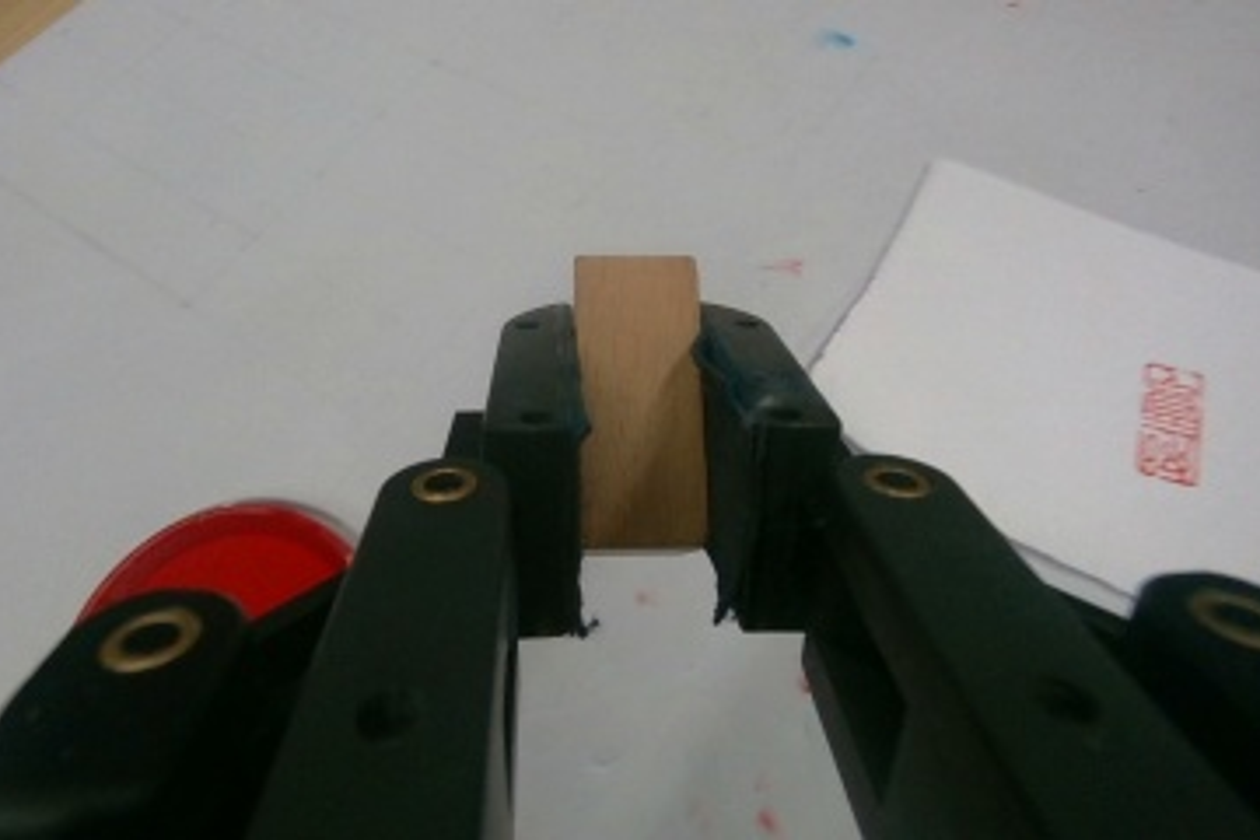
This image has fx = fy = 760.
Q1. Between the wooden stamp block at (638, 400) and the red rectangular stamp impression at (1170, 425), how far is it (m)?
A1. 0.160

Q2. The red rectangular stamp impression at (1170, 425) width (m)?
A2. 0.014

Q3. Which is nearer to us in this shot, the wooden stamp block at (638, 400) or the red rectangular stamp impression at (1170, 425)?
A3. wooden stamp block

